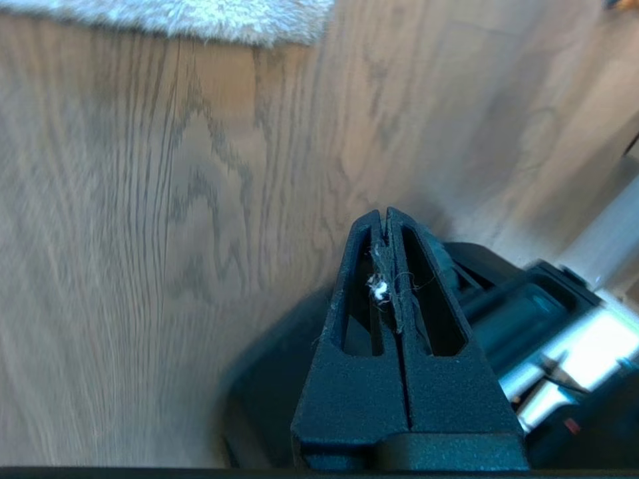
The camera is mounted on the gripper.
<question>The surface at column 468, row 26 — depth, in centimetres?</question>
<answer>41.9</answer>
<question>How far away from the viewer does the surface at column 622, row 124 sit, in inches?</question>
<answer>32.6</answer>
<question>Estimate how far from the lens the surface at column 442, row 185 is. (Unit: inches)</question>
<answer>22.9</answer>
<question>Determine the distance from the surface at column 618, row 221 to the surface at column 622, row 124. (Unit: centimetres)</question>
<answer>58.3</answer>
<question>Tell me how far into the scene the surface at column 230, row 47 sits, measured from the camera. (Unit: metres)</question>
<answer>0.306</answer>
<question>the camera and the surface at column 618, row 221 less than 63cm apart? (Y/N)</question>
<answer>N</answer>
